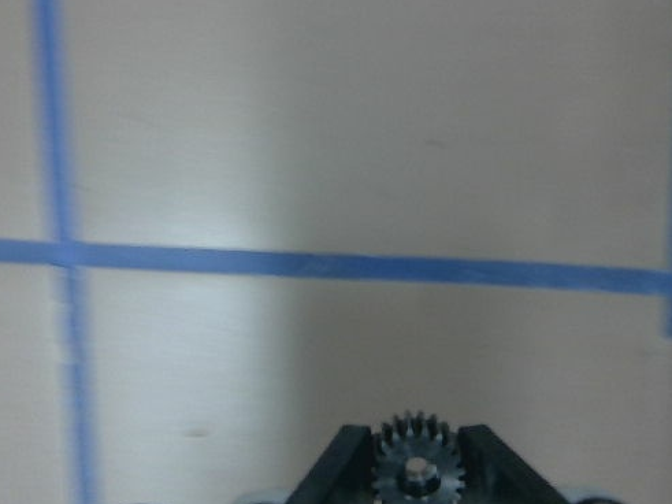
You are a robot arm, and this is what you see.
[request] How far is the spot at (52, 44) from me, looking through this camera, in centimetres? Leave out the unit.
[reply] 25.7
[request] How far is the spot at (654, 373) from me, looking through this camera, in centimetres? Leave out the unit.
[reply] 24.7
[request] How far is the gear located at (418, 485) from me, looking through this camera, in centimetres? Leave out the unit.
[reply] 13.6
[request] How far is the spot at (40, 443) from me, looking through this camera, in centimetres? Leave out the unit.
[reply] 28.7
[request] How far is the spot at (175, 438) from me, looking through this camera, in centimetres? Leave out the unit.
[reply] 27.8
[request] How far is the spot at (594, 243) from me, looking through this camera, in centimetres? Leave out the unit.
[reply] 24.2
